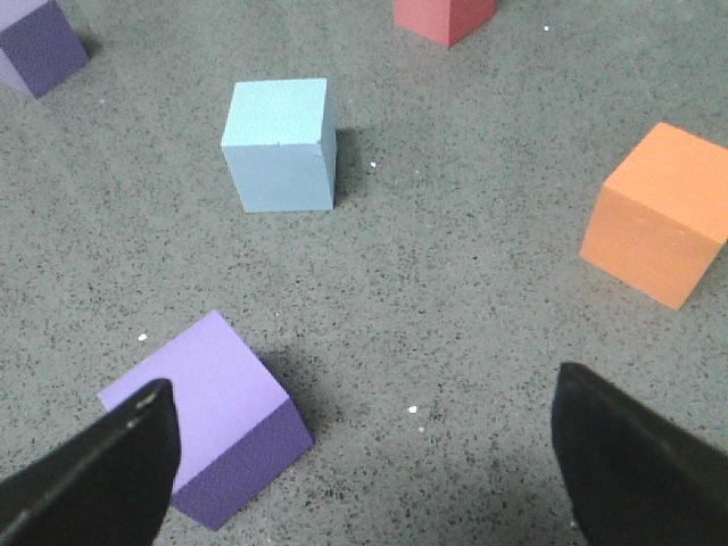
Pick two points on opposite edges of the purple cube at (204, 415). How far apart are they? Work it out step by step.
Real size ≈ 8.3 cm
Edge pixels: (156, 351), (261, 490)
Apparent size = sqrt((261 - 156)^2 + (490 - 351)^2) = 174 px
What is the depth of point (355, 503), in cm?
26.6
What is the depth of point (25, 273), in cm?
36.6
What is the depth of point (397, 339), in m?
0.314
